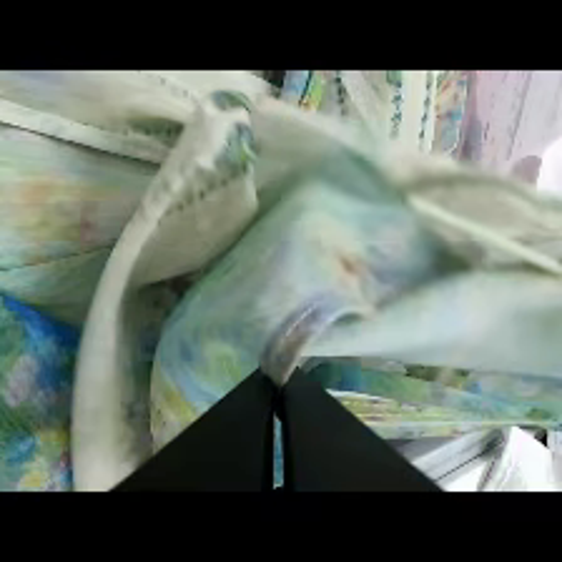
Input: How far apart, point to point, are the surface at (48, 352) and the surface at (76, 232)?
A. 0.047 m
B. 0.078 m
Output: A. 0.047 m
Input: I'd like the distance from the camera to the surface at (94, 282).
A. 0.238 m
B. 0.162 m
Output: A. 0.238 m
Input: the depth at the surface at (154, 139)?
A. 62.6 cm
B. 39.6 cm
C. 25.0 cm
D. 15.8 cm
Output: C. 25.0 cm
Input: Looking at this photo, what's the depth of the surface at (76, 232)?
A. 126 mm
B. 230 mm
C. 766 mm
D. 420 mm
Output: B. 230 mm
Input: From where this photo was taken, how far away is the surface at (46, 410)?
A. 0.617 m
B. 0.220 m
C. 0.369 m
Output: B. 0.220 m
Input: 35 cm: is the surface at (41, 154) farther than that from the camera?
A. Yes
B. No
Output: B. No
